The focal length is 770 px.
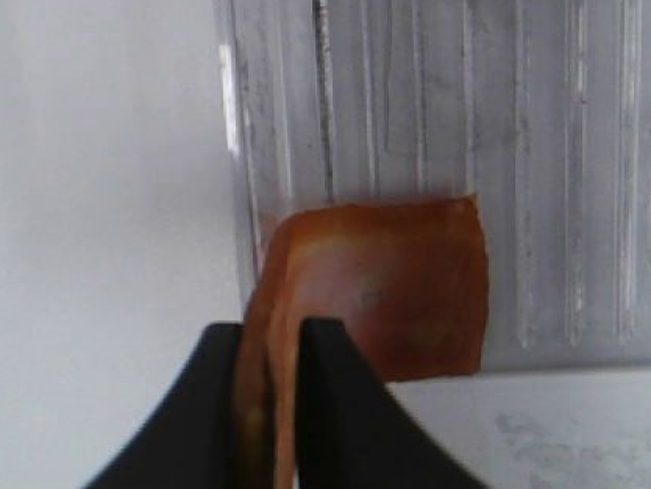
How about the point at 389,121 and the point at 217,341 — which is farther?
the point at 389,121

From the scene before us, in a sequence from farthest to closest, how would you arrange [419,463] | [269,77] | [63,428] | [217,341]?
[63,428] → [269,77] → [217,341] → [419,463]

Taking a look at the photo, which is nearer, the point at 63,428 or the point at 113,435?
the point at 113,435

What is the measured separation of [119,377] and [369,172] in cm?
7.9

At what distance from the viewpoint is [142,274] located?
0.599 ft

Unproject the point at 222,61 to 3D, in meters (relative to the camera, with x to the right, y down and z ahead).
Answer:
(-0.023, -0.041, 0.169)

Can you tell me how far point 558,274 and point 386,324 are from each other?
4.2 cm

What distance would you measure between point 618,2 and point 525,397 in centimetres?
9.4

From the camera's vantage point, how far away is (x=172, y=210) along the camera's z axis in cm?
17.8

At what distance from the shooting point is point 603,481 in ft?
0.66

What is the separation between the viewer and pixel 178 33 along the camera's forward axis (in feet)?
0.55

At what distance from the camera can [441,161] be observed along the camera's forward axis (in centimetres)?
17.7

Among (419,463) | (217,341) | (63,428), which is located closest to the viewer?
(419,463)

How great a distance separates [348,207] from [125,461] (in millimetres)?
105

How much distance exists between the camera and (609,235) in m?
0.18

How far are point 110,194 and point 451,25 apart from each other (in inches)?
3.41

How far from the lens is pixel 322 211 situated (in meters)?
0.18

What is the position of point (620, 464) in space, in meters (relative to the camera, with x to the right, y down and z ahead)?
(0.071, 0.053, 0.200)

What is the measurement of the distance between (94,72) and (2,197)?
37 mm

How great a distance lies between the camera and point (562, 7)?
0.17 m

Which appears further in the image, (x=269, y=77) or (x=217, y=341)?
(x=269, y=77)

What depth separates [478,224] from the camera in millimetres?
178

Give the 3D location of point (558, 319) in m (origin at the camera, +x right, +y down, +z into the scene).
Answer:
(0.054, 0.017, 0.189)
